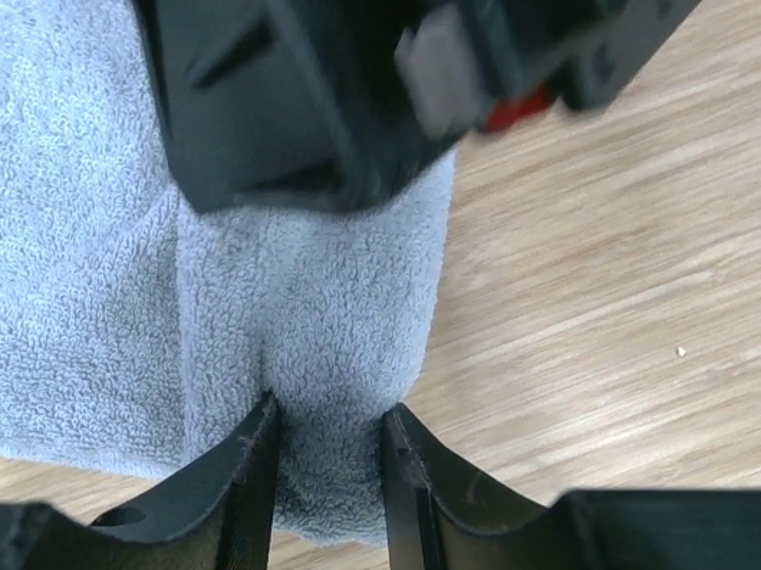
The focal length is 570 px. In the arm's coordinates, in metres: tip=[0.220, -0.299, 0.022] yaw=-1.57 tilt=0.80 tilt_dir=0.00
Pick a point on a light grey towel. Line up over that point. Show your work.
Light grey towel: at (79, 322)
Where the gripper would land: (334, 416)
Error right in the image ≈ -0.064 m
Error up in the image ≈ 0.026 m
Image right, in the arm's axes = (cos(yaw), sin(yaw)) = (cos(-1.57), sin(-1.57)) = (0.001, -1.000)
Image up, in the arm's axes = (-sin(yaw), cos(yaw)) = (1.000, 0.001)
Move = error right × image right + error up × image up = -0.064 × (0.001, -1.000) + 0.026 × (1.000, 0.001) = (0.026, 0.064) m
Goal = tip + move = (0.220, -0.299) + (0.026, 0.064) = (0.246, -0.235) m
Distance to move = √(0.026² + 0.064²) = 0.069 m
Already lined up (within 0.02 m)? 0.069 ≥ 0.02, so no
